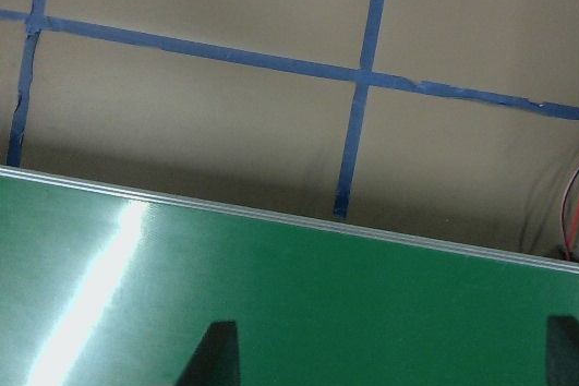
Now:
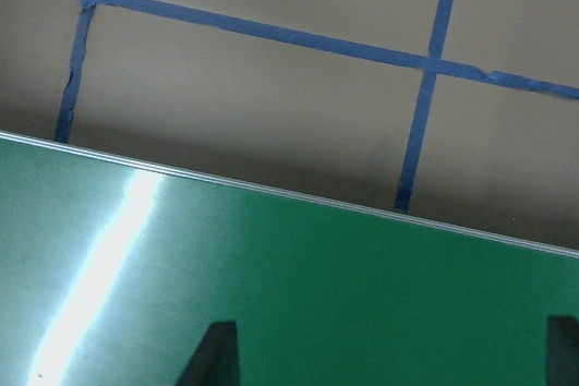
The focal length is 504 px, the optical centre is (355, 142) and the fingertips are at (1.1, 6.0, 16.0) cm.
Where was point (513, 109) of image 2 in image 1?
[442, 117]
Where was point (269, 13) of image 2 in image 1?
[207, 33]
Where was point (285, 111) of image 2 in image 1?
[225, 127]
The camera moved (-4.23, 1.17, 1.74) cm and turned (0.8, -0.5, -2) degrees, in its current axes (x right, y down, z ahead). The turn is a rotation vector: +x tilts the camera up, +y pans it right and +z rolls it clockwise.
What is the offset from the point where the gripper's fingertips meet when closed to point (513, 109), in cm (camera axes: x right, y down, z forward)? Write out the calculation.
Same point in image 1: (442, 117)
Lens distortion: small
Corrected for the turn = (442, 117) rotated by (-0.8, 0.5, 2) degrees = (447, 127)
Shift in x = 447 - 513 = -66 px
Pixels from centre = 447 - 355 = 92 px
Depth = (focal length * move right - pixels from centre * move ahead) / shift = (504 * (-4.23) - 92 * 1.74) / (-66) = (-2131.92 - 160.08) / (-66) = -2292 / (-66) = 34.7 cm
Right of the camera = (x - centre x) * depth / focal length = (513 - 355) * 34.7 / 504 = 10.9 cm
Down from the camera = (y - centre y) * depth / focal length = (109 - 142) * 34.7 / 504 = -2.3 cm
From the fingertips = (right, down, depth) - fingertips = (10.9, -2.3, 34.7) - (1.1, 6.0, 16.0) = (9.8, -8.3, 18.7) cm
Between the fingers? no
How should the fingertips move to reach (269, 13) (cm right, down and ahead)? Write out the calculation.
Same point in image 1: (207, 33)
Lens distortion: small
Corrected for the turn = (207, 33) rotated by (-0.8, 0.5, 2) degrees = (216, 36)
Shift in x = 216 - 269 = -53 px
Pixels from centre = 216 - 355 = -139 px
Depth = (focal length * move right - pixels from centre * move ahead) / shift = (504 * (-4.23) - (-139) * 1.74) / (-53) = (-2131.92 - (-241.86)) / (-53) = -1890.06 / (-53) = 35.7 cm
Right of the camera = (x - centre x) * depth / focal length = (269 - 355) * 35.7 / 504 = -6.1 cm
Down from the camera = (y - centre y) * depth / focal length = (13 - 142) * 35.7 / 504 = -9.1 cm
From the fingertips = (right, down, depth) - fingertips = (-6.1, -9.1, 35.7) - (1.1, 6.0, 16.0) = (-7.2, -15.1, 19.7) cm
Between the fingers? no
